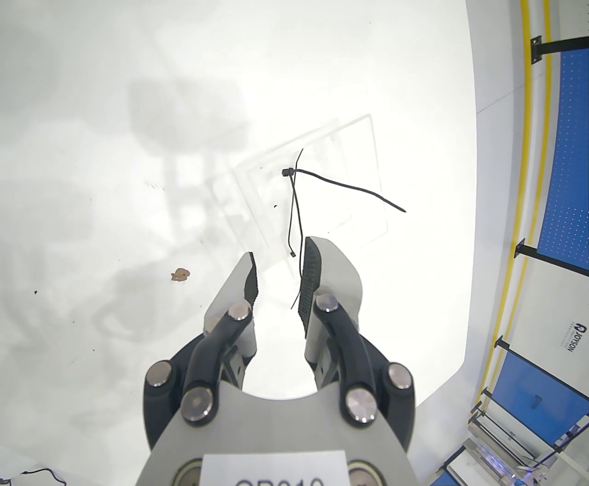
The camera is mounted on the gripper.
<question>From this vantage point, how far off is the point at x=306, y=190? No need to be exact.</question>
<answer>~20 cm</answer>
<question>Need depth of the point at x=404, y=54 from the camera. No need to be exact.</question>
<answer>~19 cm</answer>
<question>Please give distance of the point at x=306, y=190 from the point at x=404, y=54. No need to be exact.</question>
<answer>~16 cm</answer>
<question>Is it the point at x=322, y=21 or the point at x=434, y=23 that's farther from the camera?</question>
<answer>the point at x=434, y=23</answer>
